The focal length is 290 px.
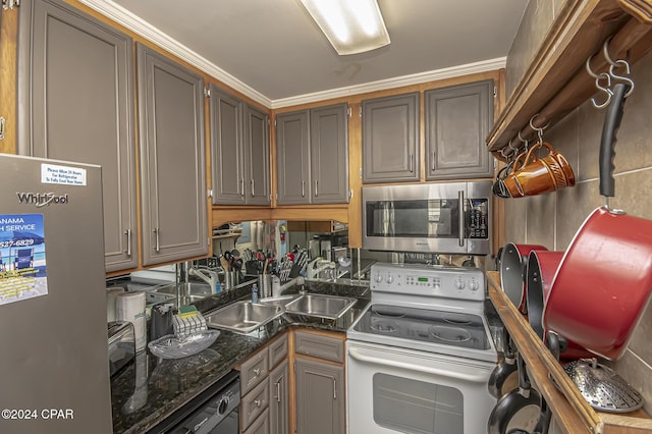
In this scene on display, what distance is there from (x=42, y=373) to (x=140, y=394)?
1.90 feet

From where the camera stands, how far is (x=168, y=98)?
147 centimetres

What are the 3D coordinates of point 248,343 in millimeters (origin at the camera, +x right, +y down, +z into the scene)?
(-402, 653, 1497)

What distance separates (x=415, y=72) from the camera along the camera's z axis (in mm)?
1858

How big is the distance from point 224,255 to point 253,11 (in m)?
1.50

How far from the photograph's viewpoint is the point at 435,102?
1.84 meters

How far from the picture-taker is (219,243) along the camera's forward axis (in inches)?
79.9

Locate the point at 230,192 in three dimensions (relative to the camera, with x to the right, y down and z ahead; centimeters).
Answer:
(-62, -16, 188)

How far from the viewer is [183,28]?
55.2 inches

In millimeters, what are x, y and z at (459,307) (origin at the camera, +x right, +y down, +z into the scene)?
(864, 582, 1875)

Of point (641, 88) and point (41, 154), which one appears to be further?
point (41, 154)

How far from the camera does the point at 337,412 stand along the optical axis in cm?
169

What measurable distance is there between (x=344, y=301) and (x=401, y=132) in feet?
4.27

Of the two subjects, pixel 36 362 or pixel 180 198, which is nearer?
pixel 36 362

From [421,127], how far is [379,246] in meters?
0.81

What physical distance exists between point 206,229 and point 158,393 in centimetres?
84

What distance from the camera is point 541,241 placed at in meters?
1.01

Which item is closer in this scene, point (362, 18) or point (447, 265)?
point (362, 18)

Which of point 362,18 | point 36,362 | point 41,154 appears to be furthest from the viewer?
point 362,18

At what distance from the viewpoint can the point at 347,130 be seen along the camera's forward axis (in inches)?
81.4

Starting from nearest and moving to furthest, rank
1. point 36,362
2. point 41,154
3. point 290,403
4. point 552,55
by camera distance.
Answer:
point 552,55 < point 36,362 < point 41,154 < point 290,403

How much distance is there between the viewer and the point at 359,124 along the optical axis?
2049mm

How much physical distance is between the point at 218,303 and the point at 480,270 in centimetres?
178
